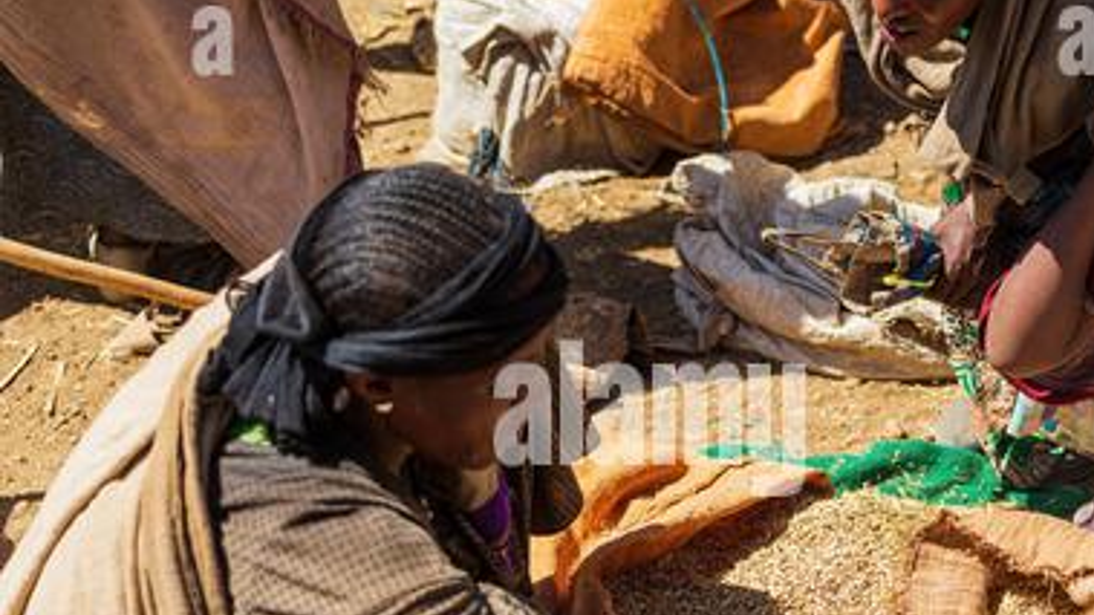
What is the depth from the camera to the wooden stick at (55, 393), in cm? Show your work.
Edge pixels: (62, 360), (47, 420)
Physical span across the view ≈ 16.6 cm
Span in pixels = √((62 - 47)² + (420 - 360)²) = 62 px
Focal length ≈ 1580 px
Distance = focal length · physical span / span in pixels = 1580 · 16.6 / 62 = 423.0 cm
